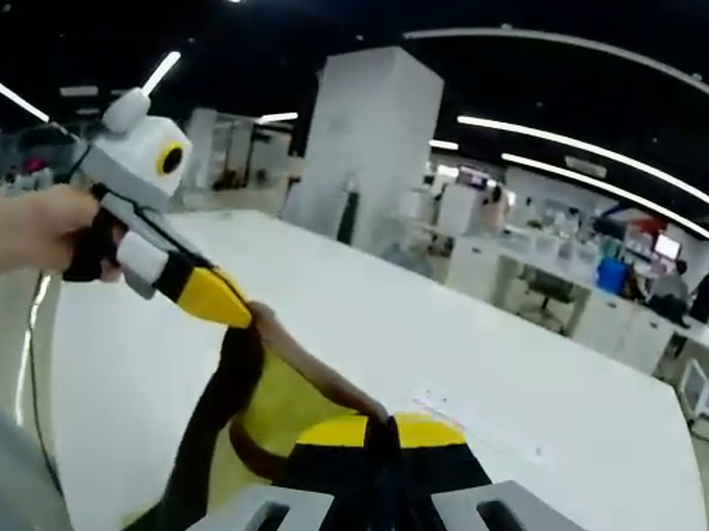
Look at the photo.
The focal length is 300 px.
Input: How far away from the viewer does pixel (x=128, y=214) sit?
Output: 153 mm
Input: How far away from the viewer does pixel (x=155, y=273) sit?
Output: 152 mm
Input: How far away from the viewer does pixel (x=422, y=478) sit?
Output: 61 mm
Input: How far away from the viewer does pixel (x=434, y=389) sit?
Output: 509 mm
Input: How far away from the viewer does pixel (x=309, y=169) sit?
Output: 3310 mm
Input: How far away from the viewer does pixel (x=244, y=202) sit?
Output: 5484 mm
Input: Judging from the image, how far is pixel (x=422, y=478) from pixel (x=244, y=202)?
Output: 5981 mm
